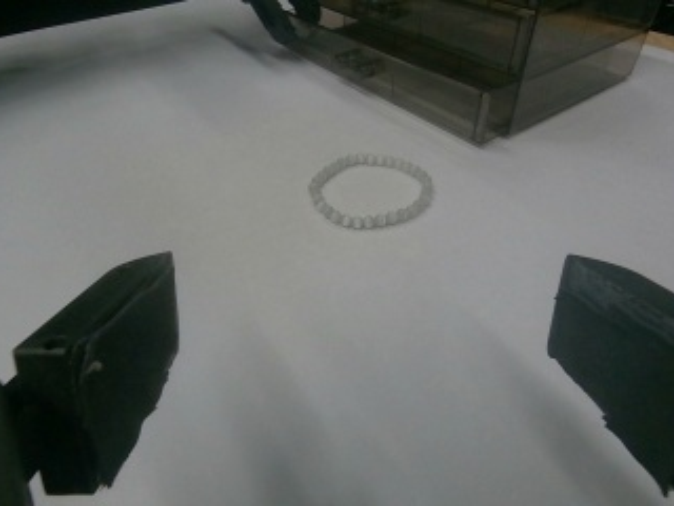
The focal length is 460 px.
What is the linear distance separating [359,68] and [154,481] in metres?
0.31

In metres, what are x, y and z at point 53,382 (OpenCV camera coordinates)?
(-0.038, 0.018, 0.060)

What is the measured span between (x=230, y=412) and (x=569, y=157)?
0.23m

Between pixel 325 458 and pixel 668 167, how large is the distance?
240mm

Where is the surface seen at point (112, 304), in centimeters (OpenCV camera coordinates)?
(-3.5, 0.8, 7.0)

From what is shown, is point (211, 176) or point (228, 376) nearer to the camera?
point (228, 376)

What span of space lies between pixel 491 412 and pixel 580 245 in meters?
0.10

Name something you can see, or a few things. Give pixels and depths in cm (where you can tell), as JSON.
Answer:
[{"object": "box", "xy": [504, 53], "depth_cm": 25.7}, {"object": "bracelet", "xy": [325, 207]}]

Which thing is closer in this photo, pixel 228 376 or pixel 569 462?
pixel 569 462

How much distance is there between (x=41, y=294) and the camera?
20.0cm

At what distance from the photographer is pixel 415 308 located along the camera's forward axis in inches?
7.39

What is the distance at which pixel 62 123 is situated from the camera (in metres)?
0.32

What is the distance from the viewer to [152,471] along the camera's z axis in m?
0.14

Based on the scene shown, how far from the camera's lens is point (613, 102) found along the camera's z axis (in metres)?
0.31

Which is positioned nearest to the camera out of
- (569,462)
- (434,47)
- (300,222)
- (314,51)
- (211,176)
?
(569,462)

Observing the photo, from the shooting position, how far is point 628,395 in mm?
76

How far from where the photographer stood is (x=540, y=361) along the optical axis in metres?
0.17

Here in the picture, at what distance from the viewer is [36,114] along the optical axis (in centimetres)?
33.2
